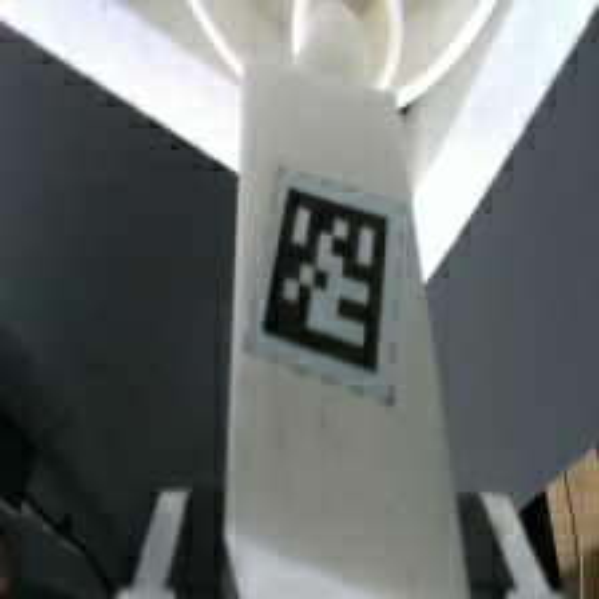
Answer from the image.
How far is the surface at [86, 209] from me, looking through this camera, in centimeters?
I'd estimate 21.1cm.
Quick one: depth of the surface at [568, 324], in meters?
It's roughly 0.220m from the lens.
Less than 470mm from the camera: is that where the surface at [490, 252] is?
yes
